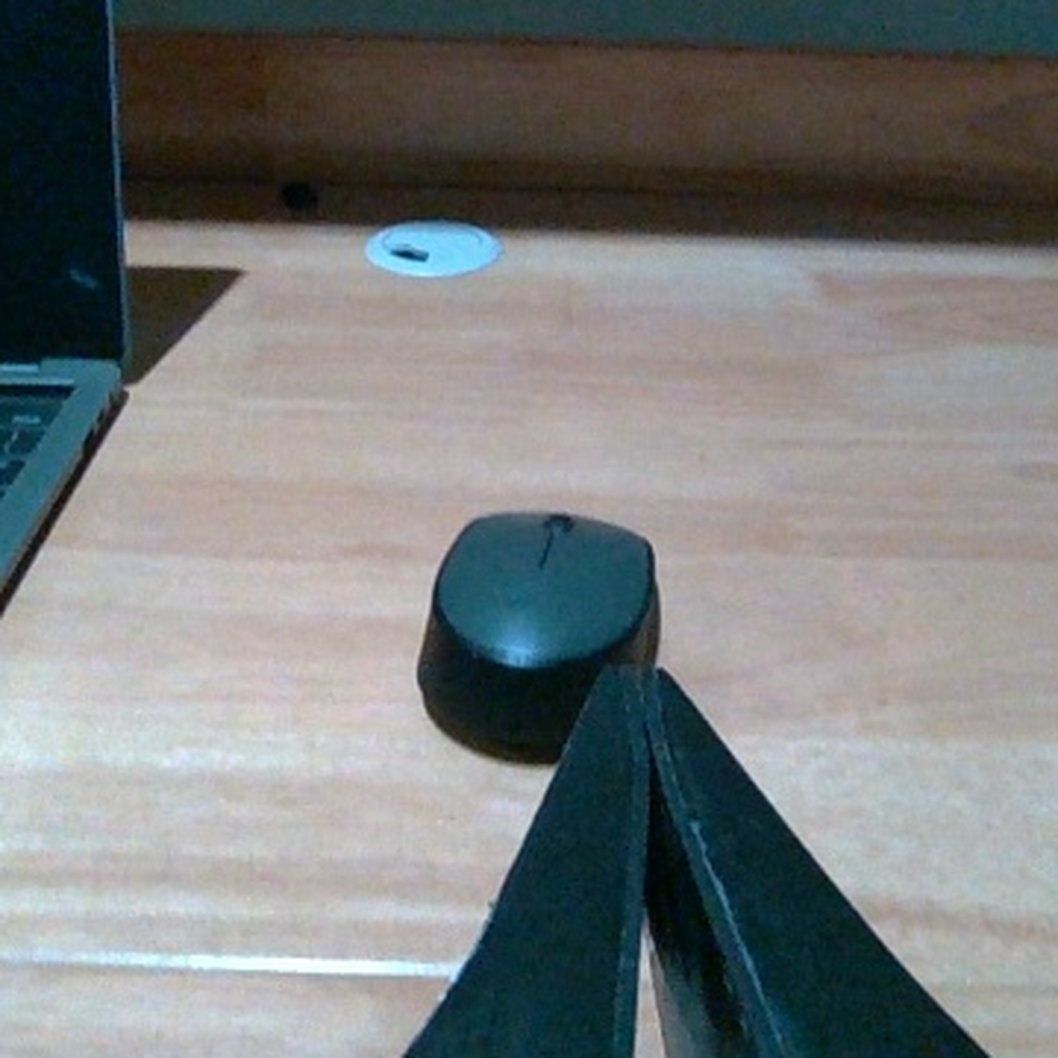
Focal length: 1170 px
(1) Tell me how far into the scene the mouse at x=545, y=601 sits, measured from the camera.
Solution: Depth: 29.8 cm.
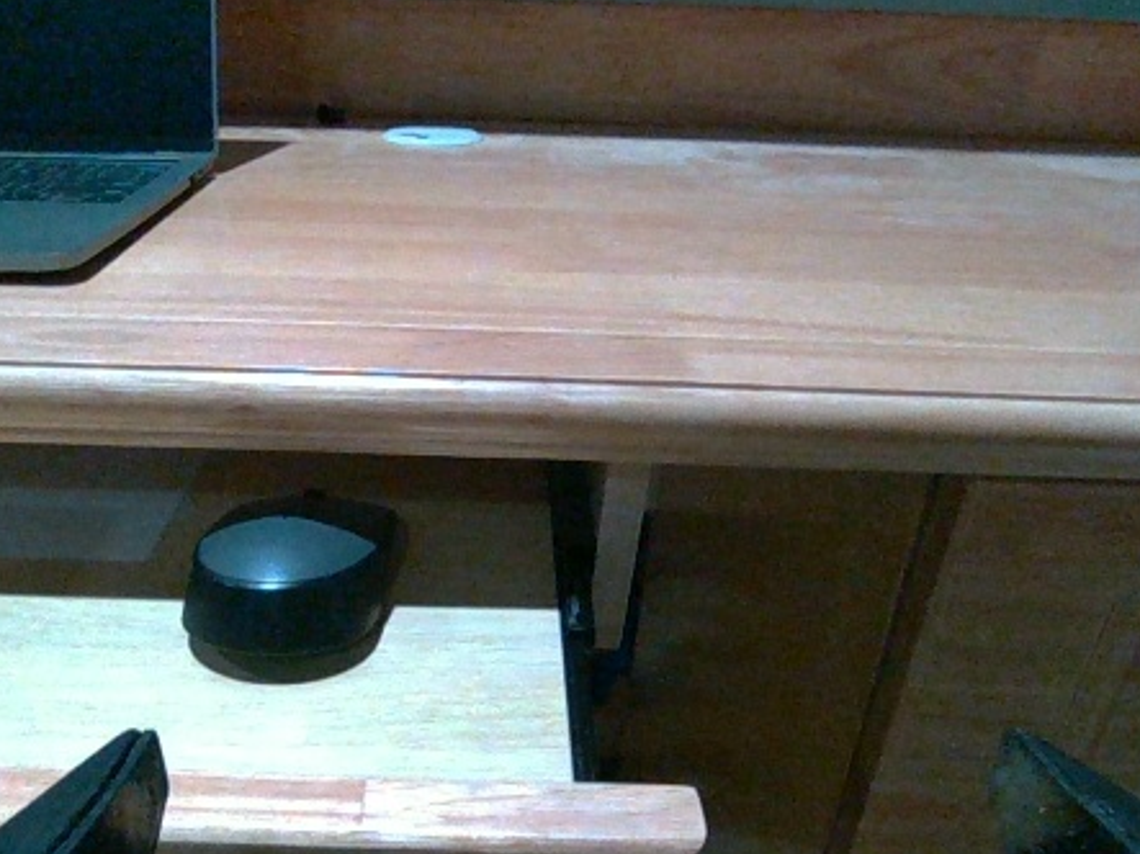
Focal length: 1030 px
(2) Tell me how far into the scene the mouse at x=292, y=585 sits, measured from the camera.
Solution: Depth: 29.6 cm.
